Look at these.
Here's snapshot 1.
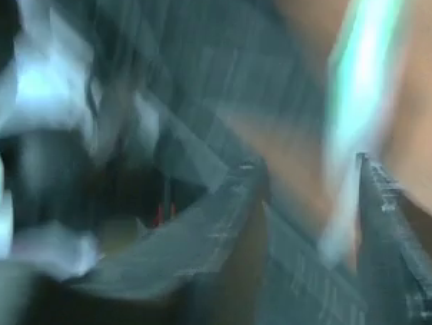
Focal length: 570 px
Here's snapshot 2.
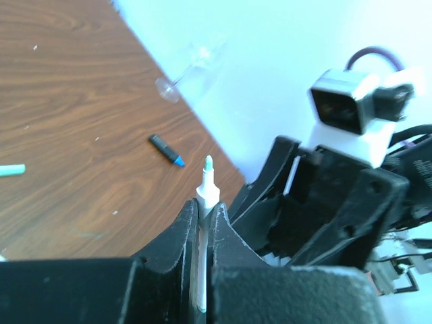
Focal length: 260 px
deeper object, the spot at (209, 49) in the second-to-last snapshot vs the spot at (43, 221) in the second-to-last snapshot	the spot at (43, 221) in the second-to-last snapshot
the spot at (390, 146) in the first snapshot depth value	37 cm
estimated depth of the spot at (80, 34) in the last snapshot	57 cm
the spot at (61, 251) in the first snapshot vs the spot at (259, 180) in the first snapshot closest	the spot at (259, 180) in the first snapshot
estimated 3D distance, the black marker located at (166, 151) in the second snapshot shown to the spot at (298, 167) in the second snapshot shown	39 cm
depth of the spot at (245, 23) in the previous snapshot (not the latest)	17 cm
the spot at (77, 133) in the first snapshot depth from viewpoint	41 cm
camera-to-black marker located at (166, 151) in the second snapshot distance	57 cm
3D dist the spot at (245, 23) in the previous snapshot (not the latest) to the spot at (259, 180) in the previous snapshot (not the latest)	6 cm
